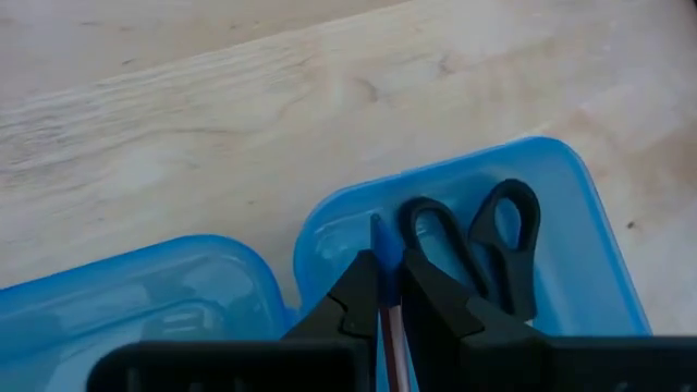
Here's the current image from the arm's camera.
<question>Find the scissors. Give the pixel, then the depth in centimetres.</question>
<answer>(x=478, y=245), 19 cm</answer>
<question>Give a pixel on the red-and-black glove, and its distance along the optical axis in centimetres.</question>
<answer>The camera can't see the red-and-black glove from here.</answer>
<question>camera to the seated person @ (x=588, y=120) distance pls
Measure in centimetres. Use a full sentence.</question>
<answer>I don't see the seated person anywhere in the frame.</answer>
